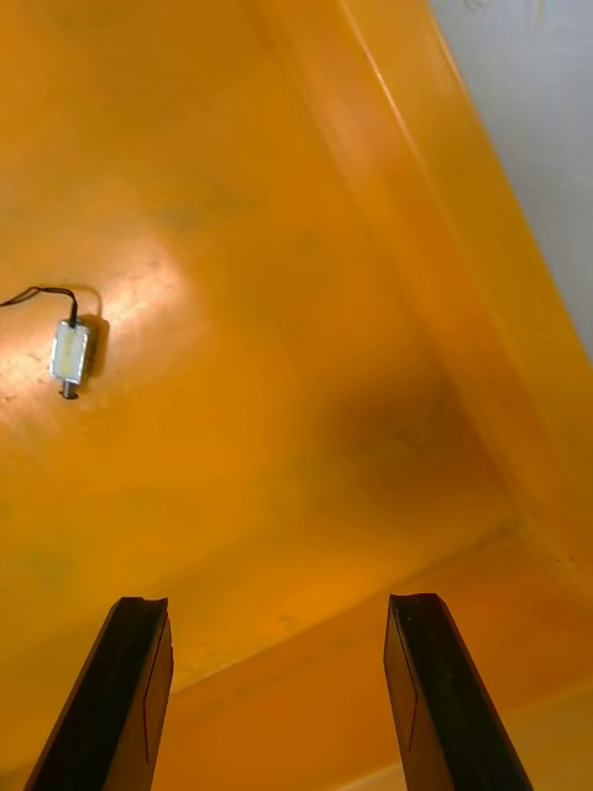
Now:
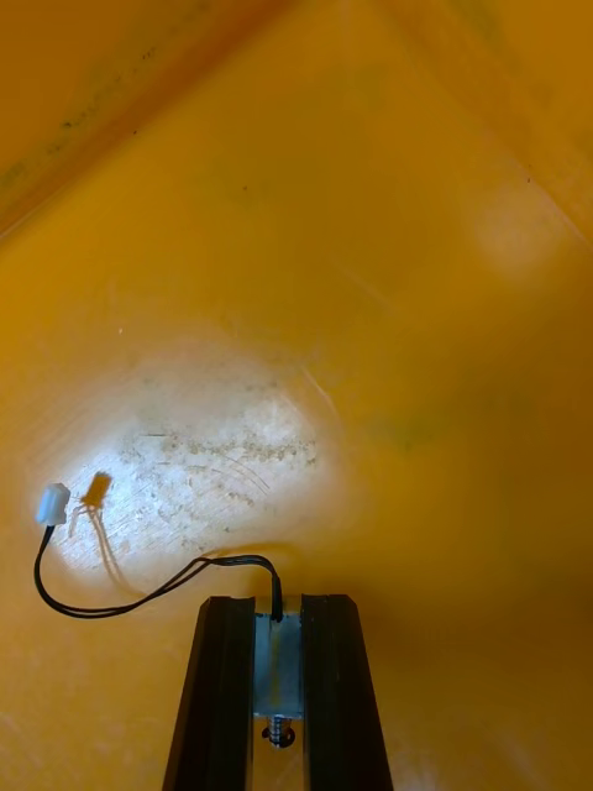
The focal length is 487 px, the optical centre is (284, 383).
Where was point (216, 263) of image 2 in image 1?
[49, 83]
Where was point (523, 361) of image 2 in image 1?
[253, 179]
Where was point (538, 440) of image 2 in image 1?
[258, 231]
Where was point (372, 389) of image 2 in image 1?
[159, 191]
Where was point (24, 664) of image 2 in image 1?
out of view
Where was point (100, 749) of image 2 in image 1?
out of view
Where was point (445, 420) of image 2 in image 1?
[204, 215]
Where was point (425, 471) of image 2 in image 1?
[191, 247]
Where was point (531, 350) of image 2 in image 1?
[259, 172]
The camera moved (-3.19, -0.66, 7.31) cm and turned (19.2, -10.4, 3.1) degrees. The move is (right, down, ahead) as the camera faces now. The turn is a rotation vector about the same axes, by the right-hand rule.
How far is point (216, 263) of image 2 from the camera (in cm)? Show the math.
In image 1: (49, 83)
Lens distortion: small
Corrected for the turn = (49, 83) rotated by (-19.2, 10.4, -3.1) degrees = (163, 295)
Disparity in x = 163 − 216 = -53 px
Pixels from centre = 163 − 284 = -121 px
Depth = (focal length × move right − pixels from centre × move ahead) ÷ disparity = (487 × (-3.19) − (-121) × 7.31) ÷ (-53) = (-1553.53 − (-884.51)) ÷ (-53) = -669.02 ÷ (-53) = 12.6 cm
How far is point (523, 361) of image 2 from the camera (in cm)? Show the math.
In image 1: (253, 179)
Lens distortion: small
Corrected for the turn = (253, 179) rotated by (-19.2, 10.4, -3.1) degrees = (335, 352)
Disparity in x = 335 − 523 = -188 px
Pixels from centre = 335 − 284 = 51 px
Depth = (focal length × move right − pixels from centre × move ahead) ÷ disparity = (487 × (-3.19) − 51 × 7.31) ÷ (-188) = (-1553.53 − 372.81) ÷ (-188) = -1926.34 ÷ (-188) = 10.2 cm
